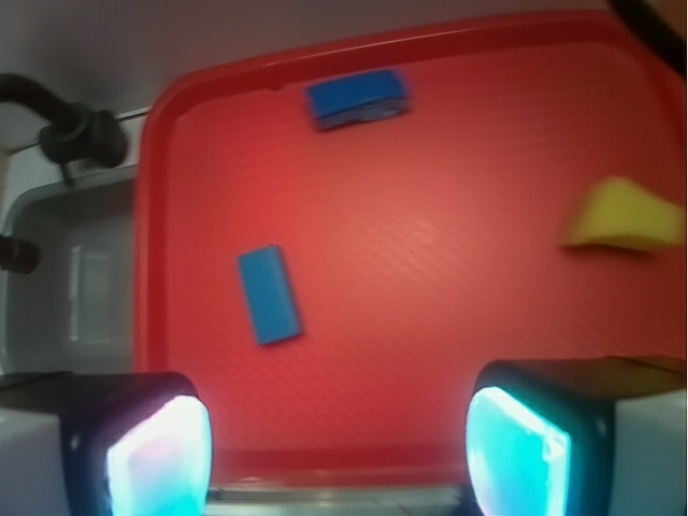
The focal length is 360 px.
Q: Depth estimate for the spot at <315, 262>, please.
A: 24.9 cm
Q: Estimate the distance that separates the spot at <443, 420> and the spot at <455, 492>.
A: 4.1 cm
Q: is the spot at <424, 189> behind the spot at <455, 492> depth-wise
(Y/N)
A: Y
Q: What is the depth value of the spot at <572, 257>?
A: 22.0 cm
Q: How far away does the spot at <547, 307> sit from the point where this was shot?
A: 21.7 cm
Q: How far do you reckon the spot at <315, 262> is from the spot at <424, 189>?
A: 9.1 cm
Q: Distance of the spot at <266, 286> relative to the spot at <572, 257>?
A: 19.9 cm
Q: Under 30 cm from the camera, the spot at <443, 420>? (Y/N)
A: Y
